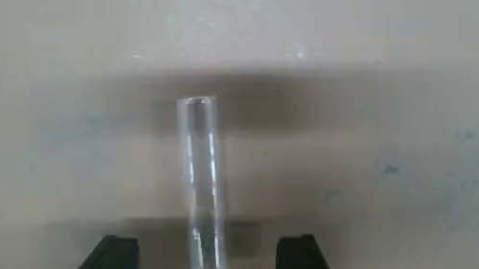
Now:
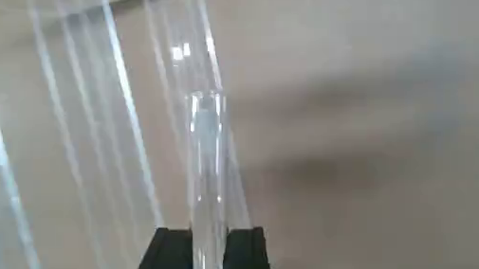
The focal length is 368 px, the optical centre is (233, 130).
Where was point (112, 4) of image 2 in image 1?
out of view
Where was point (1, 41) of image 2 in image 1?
out of view
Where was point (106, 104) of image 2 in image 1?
out of view
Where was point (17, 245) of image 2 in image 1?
out of view
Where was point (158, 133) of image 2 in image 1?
out of view
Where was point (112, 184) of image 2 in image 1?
out of view
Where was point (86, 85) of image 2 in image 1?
out of view
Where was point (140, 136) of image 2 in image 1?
out of view
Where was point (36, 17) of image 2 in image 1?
out of view
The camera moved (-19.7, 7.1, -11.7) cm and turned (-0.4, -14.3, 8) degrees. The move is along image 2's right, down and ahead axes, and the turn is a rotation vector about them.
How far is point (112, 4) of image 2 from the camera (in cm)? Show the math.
Same point in image 1: out of view, so can't triangulate
Depth by eye ≈ 36.8 cm
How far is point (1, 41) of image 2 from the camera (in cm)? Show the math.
Same point in image 1: out of view, so can't triangulate
Depth by eye ≈ 40.9 cm
